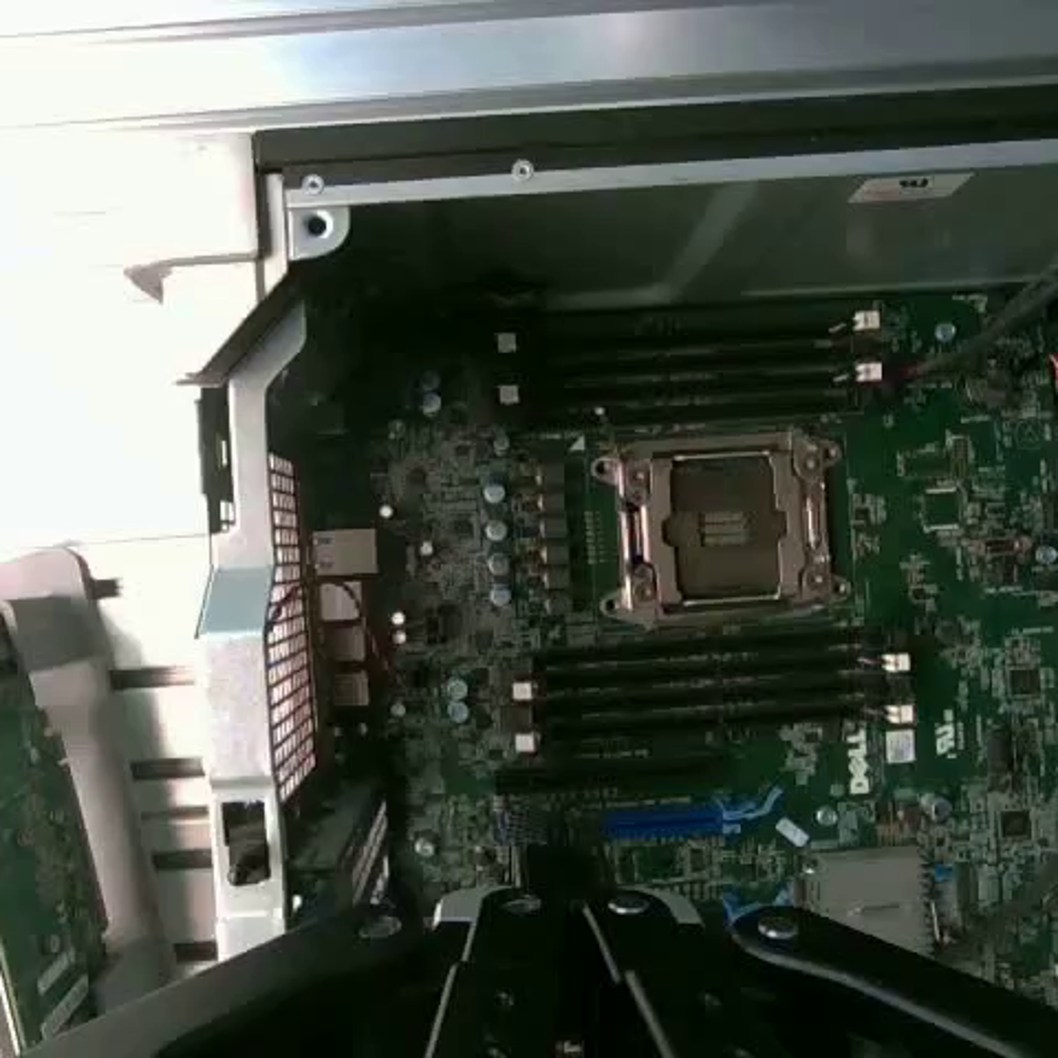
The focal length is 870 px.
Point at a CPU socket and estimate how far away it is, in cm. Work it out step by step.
Pixel: (724, 534)
Edges: (620, 535), (825, 521)
Span in pixels = sqrt((825 - 620)^2 + (535 - 521)^2) = 205 px
True span ≈ 8.4 cm
Distance = focal length * true span / span in pixels = 870 * 8.4 / 205 = 35.6 cm
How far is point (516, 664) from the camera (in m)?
0.35
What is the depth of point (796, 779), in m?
0.36
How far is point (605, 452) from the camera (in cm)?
35.6
